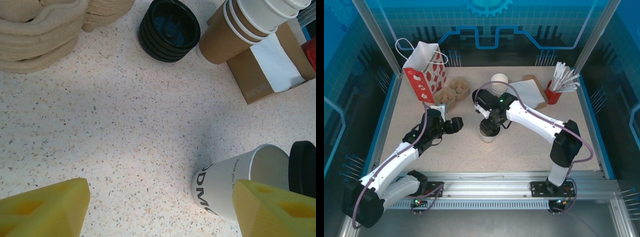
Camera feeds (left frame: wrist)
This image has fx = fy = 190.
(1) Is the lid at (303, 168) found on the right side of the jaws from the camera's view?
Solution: Yes.
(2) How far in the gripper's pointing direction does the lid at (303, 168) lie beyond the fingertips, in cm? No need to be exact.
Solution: 6
